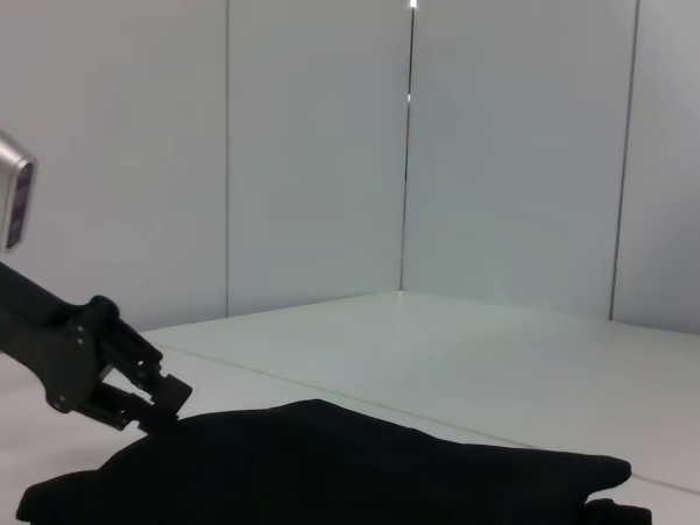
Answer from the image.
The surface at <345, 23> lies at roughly 1.190 m from the camera.
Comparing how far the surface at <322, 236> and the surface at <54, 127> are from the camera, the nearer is the surface at <54, 127>.
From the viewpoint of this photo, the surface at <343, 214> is 1.232 m away.
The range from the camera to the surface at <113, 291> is 0.949 m.
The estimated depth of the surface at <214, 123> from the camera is 1.032 m.
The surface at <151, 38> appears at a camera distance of 0.951 m.
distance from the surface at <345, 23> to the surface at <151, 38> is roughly 0.365 m
